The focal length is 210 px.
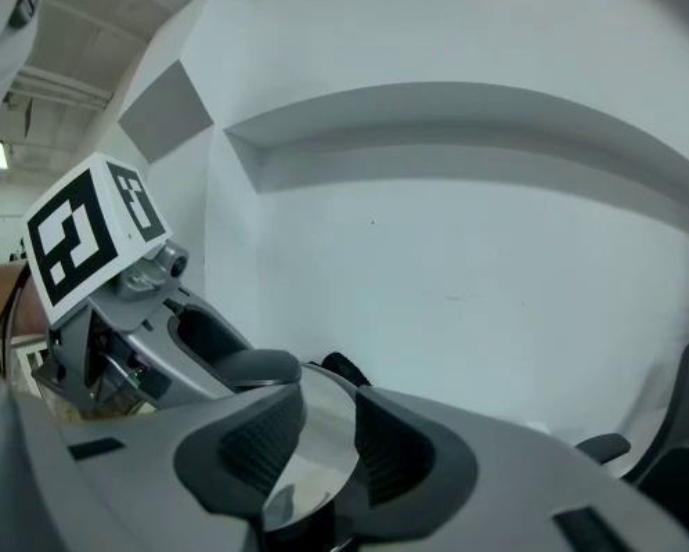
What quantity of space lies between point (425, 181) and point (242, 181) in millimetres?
502

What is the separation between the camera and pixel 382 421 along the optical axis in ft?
0.260

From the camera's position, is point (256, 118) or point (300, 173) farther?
point (300, 173)

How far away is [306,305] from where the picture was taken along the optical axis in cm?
58.3

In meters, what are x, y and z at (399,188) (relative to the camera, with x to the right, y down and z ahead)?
(0.136, -0.216, 0.492)

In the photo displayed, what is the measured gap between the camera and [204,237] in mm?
448

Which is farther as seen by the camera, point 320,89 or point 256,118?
point 256,118

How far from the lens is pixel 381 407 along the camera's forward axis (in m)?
0.081

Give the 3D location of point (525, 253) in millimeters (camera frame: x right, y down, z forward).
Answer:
(433, -56, 417)

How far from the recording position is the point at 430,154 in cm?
46.2

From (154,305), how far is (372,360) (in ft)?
1.710

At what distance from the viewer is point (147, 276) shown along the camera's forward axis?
96 millimetres

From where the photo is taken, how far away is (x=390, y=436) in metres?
0.074

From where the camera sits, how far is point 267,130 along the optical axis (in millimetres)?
487

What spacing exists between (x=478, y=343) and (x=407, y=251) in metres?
0.292

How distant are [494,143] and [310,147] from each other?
490mm

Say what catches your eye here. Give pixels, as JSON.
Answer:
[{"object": "shiny lid", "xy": [321, 454]}]
